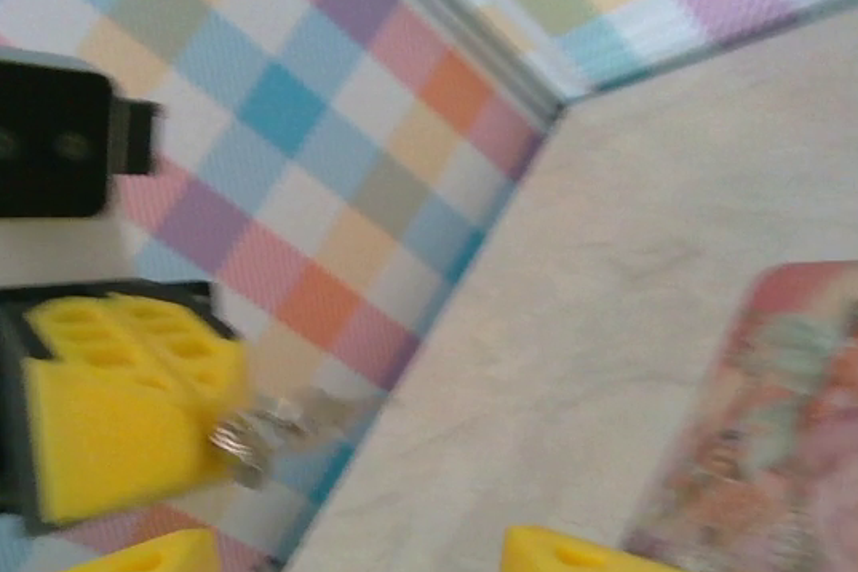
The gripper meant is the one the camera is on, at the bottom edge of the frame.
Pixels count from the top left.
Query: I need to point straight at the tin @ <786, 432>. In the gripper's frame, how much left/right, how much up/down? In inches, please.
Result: Move the gripper 7.5 inches to the right and 3.6 inches down.
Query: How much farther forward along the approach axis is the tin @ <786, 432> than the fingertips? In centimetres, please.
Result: 15.6 centimetres along the approach axis.
